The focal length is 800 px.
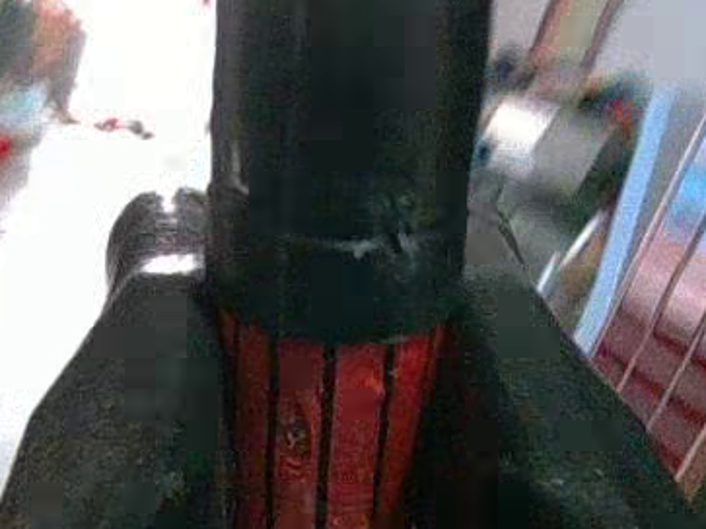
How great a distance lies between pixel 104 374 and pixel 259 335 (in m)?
0.013

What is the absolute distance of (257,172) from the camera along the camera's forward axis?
2.46 inches

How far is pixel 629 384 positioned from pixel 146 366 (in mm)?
838

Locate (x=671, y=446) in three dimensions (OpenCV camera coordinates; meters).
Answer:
(0.294, 0.168, 0.793)

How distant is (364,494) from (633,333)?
0.821 m

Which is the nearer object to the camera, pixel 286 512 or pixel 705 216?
pixel 286 512

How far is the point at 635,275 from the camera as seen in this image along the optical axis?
2.822 feet

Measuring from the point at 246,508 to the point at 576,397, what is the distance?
32 mm

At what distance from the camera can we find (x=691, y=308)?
0.799 meters

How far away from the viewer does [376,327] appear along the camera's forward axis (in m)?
0.066

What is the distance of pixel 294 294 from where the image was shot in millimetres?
64

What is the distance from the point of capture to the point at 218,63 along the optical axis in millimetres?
64

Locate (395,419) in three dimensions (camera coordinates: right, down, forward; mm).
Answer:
(3, 13, 71)

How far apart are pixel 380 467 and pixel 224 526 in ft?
0.052

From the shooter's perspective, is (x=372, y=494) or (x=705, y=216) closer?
(x=372, y=494)

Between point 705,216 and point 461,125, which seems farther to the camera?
point 705,216

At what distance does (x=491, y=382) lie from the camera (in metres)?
0.065

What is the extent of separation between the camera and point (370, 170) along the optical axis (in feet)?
0.200

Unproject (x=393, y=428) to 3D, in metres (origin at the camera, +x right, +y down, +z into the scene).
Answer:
(0.003, 0.014, 0.071)

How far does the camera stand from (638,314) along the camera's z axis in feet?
2.766
